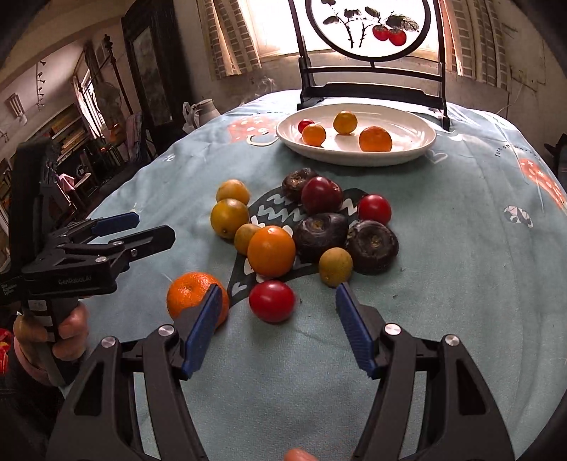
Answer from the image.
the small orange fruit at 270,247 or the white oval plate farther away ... the white oval plate
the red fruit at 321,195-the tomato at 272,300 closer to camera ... the tomato
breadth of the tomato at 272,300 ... 3.1cm
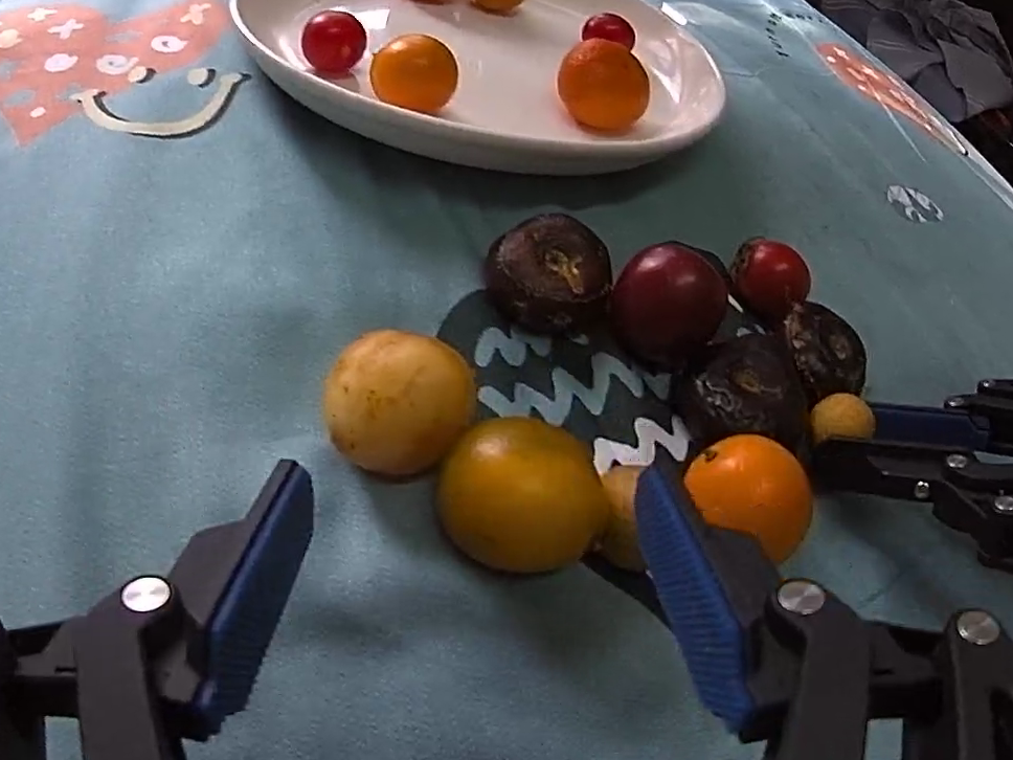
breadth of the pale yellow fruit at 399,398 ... 3.6cm
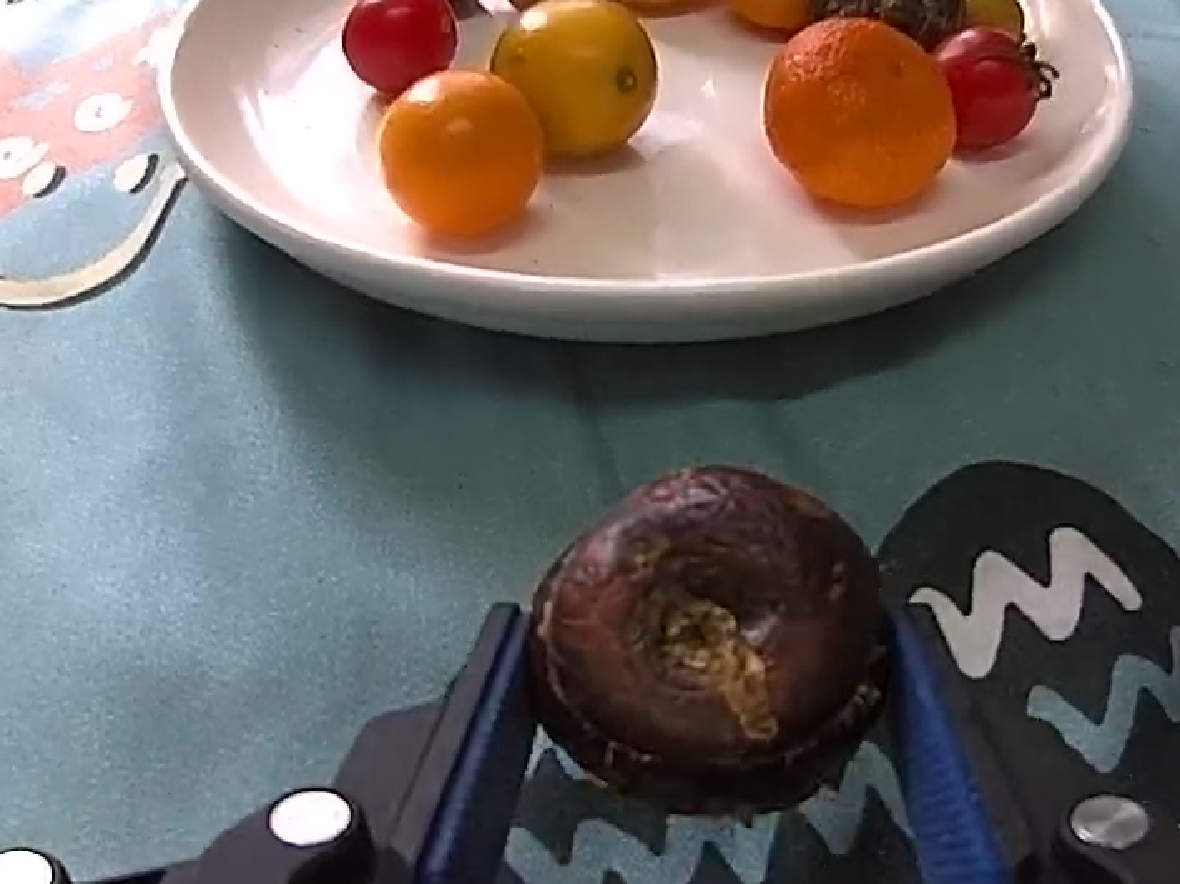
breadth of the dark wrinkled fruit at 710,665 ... 4.0cm
